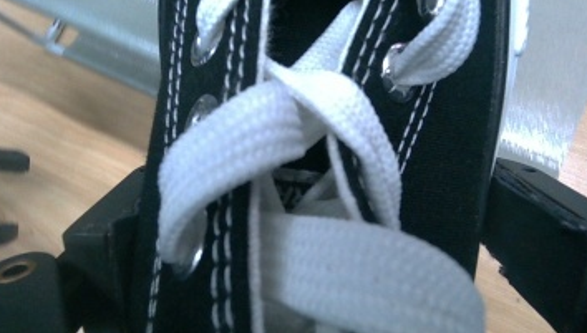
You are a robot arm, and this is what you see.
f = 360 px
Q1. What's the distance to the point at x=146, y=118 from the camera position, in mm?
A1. In this image, the depth of the point at x=146, y=118 is roughly 379 mm.

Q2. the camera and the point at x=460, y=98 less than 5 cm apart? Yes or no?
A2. No

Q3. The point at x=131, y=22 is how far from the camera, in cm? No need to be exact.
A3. The point at x=131, y=22 lies at roughly 37 cm from the camera.

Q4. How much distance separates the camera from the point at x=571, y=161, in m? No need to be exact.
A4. Along the camera's viewing axis, the point at x=571, y=161 is 0.31 m out.

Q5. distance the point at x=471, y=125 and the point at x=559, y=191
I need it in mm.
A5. Measured in 3D, the distance from the point at x=471, y=125 to the point at x=559, y=191 is 26 mm.

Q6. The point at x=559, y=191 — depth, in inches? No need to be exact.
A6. The point at x=559, y=191 sits 3 in from the camera.

